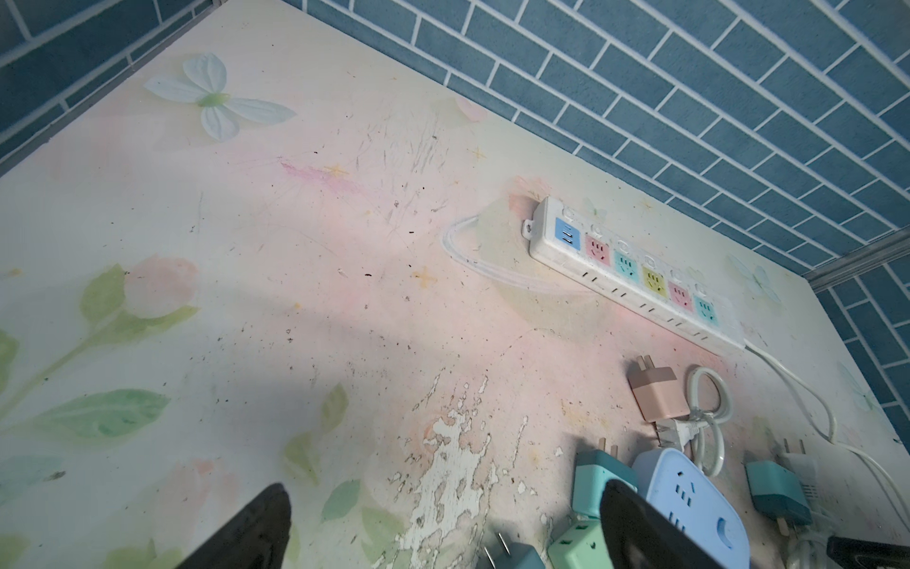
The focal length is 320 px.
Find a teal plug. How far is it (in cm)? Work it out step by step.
Location: (778, 499)
Edge pixels: (752, 500), (801, 488)
Size in the image = sqrt((801 - 752)^2 + (500 - 488)^2) = 50 px
Real size: about 5.1 cm
Distance from the camera = focal length * real size / size in the image = 320 * 5.1 / 50 = 32.6 cm
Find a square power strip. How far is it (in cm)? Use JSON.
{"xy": [573, 243], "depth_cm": 35.6}
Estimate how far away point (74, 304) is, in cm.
19.3
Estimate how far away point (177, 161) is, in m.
0.261
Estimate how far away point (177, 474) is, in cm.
17.4
